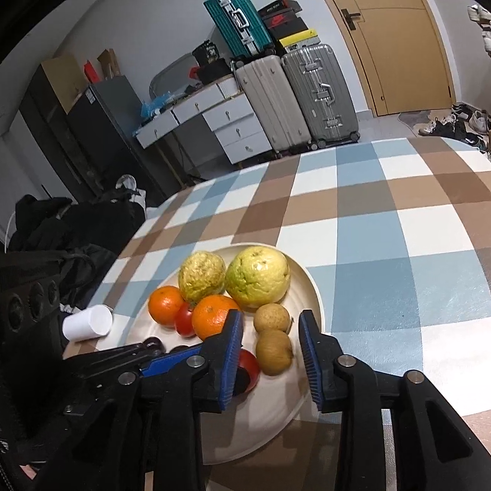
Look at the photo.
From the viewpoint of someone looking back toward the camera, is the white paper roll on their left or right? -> Right
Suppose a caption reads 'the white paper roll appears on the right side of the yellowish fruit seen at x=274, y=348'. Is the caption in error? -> Yes
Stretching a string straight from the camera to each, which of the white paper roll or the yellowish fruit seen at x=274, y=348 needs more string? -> The white paper roll
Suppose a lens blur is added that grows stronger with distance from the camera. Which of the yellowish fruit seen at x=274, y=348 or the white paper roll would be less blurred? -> The yellowish fruit
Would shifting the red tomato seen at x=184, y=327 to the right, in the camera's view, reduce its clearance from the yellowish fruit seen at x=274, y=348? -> Yes
